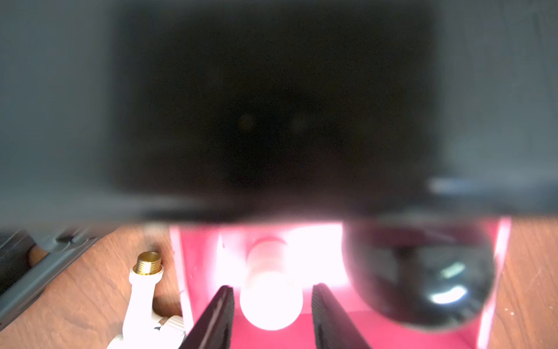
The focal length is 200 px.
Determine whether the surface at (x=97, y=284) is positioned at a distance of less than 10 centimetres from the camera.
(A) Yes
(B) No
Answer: B
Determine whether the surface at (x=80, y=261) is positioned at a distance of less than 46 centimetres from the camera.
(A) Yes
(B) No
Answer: A
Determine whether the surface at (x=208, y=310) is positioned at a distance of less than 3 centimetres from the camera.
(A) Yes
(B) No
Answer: B
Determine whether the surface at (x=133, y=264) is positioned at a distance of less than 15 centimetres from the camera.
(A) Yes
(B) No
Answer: B
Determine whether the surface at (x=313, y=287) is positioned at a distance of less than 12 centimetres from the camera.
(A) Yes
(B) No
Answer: A
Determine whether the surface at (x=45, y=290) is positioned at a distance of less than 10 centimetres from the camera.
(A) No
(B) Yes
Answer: A
